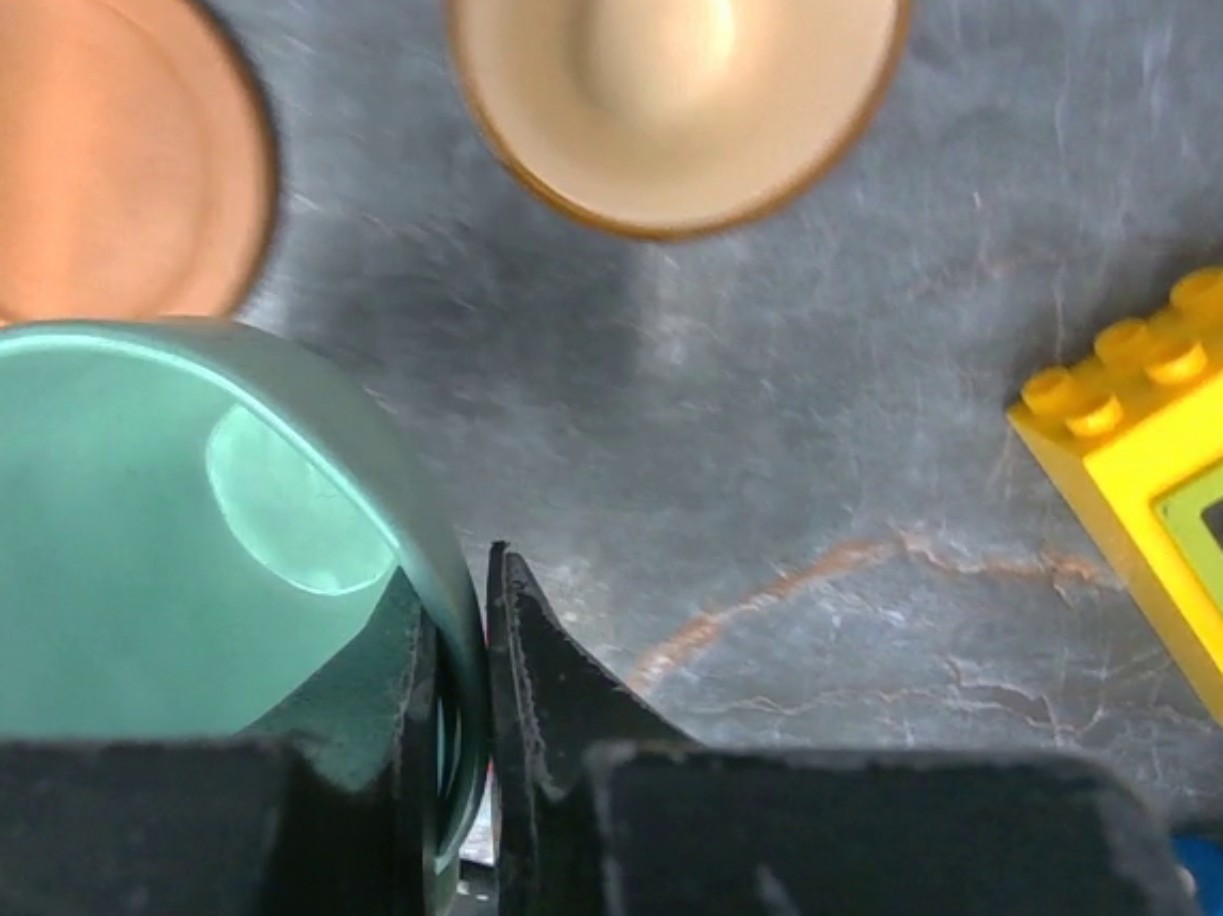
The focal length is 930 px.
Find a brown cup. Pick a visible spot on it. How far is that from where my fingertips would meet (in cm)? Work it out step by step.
Where the fingertips would meet: at (467, 572), depth: about 15.0 cm
Brown cup: at (673, 75), depth: about 17.6 cm
Ahead = object depth - fingertip depth = 17.6 - 15.0 = 2.6 cm
Right of the fingertips: about 3.9 cm
Down from the fingertips: about -9.2 cm
Total distance = sqrt(ahead^2 + right^2 + down^2) = sqrt(2.6^2 + 3.9^2 + (-9.2)^2) = 10.3 cm
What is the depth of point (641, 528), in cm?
21.3
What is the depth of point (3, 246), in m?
0.198
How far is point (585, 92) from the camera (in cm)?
17.4
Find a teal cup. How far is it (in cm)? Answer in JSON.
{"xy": [152, 539], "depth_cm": 16.3}
